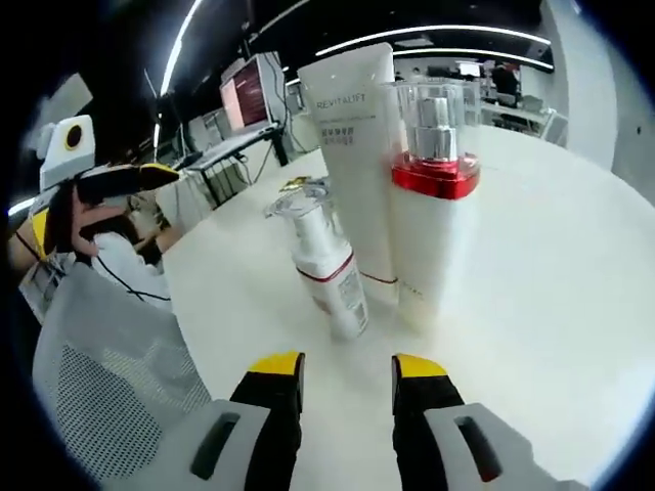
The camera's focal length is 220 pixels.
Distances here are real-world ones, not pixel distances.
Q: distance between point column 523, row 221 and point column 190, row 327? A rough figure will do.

46 cm.

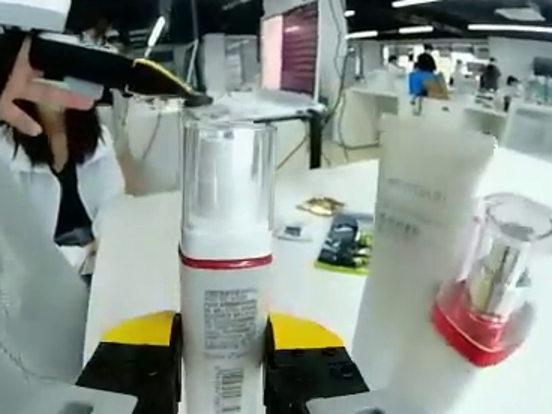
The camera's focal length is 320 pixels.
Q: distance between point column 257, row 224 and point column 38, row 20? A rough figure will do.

24 cm.

